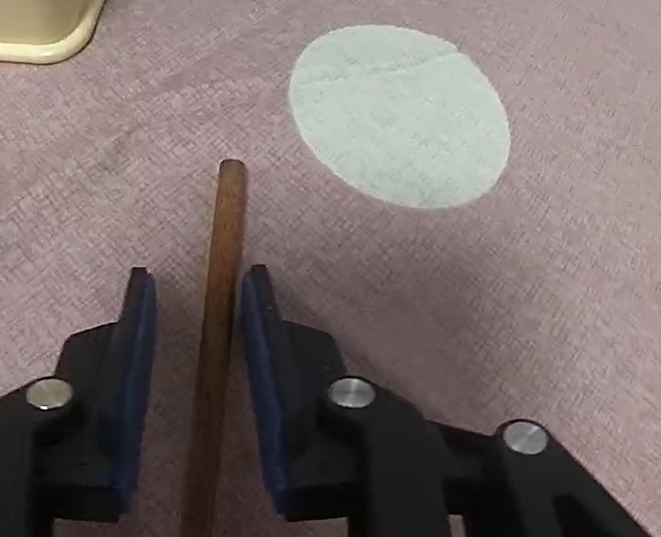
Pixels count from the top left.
- How do pixel (315,219) and pixel (290,511) compare, which is closer to the camera? Reply in plain English.
- Pretty sure it's pixel (290,511).
- Measured from the camera, is pixel (241,22) farther than pixel (515,273)?
- yep
- How long would a straight line from pixel (588,1) to pixel (515,273) be (mm)? No need to be exact. Reply in plain English.
- roughly 138 mm
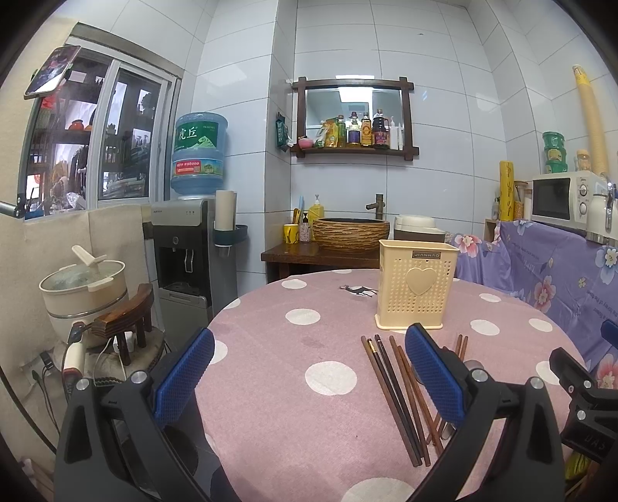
- How do pixel (198,131) and pixel (279,153) compare, which is closer to the camera? Reply in plain English.
- Pretty sure it's pixel (198,131).
- Measured from the camera, is pixel (430,436) farther than pixel (304,261)?
- nope
- How long would a straight line from pixel (404,221) to pixel (198,131) be (mm)? No need to be exact. Reply in plain English.
- roughly 955 mm
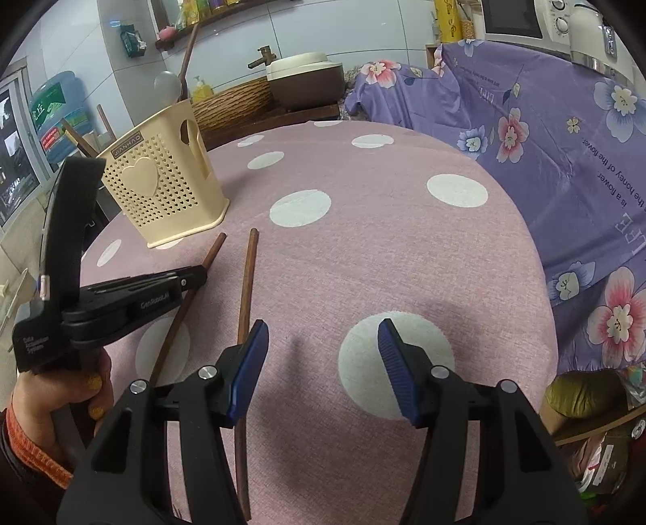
- How do pixel (130,119) and pixel (147,138) compare, which is closer to the camera? Reply in plain English.
- Pretty sure it's pixel (147,138).
- Measured from the camera, is pixel (296,161) farther than pixel (449,209)?
- yep
- How long would a straight line from pixel (296,161) to pixel (435,285) be (mm)? No need to be exact. Reply in plain English.
- roughly 287 mm
